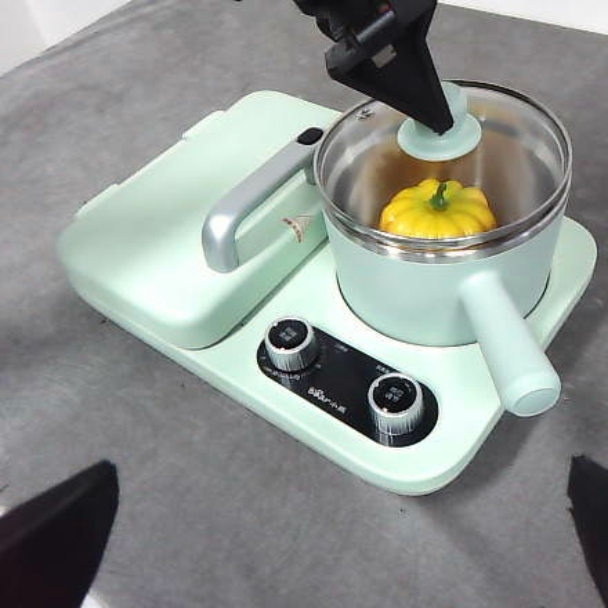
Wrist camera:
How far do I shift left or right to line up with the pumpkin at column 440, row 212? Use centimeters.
6.6 to the right
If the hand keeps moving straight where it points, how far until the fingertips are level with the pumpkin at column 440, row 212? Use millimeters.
316
